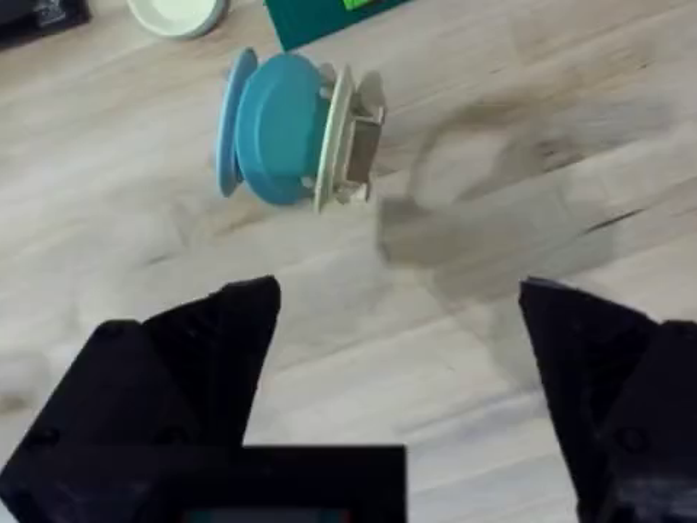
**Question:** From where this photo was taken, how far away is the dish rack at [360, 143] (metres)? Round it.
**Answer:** 0.46 m

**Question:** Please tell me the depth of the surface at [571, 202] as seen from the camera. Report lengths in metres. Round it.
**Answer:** 0.44 m

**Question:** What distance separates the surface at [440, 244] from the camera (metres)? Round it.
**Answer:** 0.46 m

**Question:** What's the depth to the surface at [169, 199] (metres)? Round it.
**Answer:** 0.50 m

